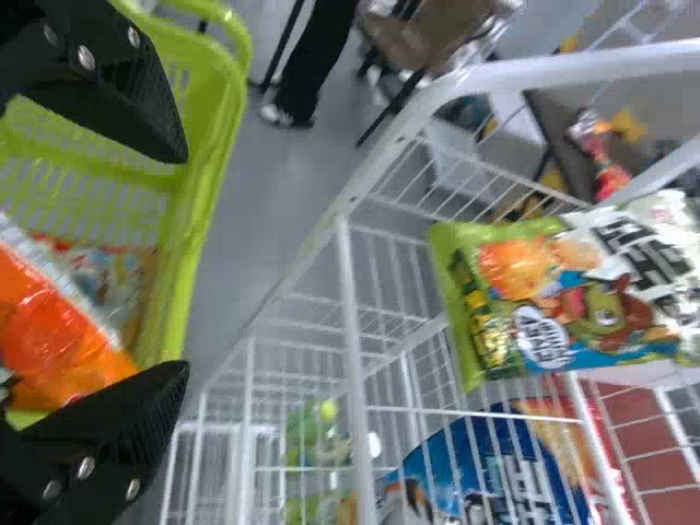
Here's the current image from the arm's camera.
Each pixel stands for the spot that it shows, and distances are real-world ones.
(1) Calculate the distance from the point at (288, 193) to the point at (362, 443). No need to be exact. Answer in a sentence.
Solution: Taking depth into account, the point at (288, 193) and the point at (362, 443) are 147 centimeters apart.
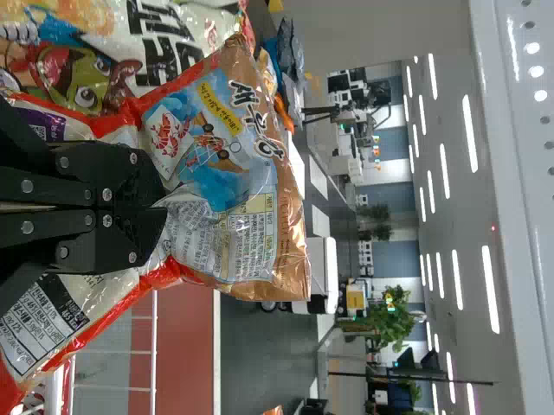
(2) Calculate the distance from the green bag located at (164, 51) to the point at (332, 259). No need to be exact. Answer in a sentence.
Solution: Taking depth into account, the green bag located at (164, 51) and the point at (332, 259) are 314 centimeters apart.
